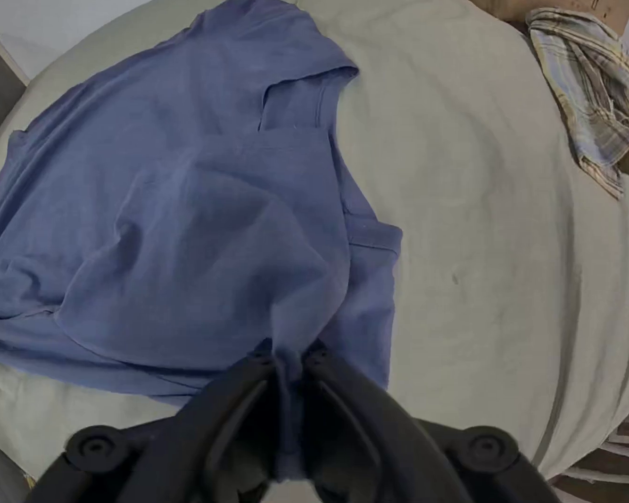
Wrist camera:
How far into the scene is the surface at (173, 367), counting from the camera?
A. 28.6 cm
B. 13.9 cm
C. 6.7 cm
B
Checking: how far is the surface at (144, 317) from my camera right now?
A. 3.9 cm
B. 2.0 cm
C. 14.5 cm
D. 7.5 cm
C
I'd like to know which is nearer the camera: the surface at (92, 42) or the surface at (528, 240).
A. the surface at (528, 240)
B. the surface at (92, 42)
A
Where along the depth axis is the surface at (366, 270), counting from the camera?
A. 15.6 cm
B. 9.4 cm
A
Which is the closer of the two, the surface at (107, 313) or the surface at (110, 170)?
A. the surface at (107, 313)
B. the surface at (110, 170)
A
